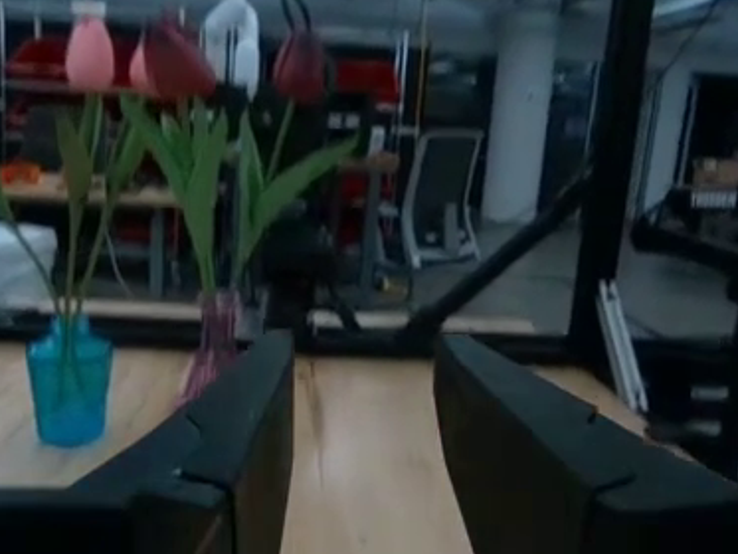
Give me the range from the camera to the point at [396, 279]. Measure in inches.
I'd say 124.1 in.
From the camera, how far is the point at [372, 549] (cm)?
43.4 cm, roughly.
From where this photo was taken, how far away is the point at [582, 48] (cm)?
484.5 cm.
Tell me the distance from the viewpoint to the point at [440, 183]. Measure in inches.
Maybe 121.6 in.
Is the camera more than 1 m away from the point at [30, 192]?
Yes
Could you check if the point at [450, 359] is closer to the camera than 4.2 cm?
No
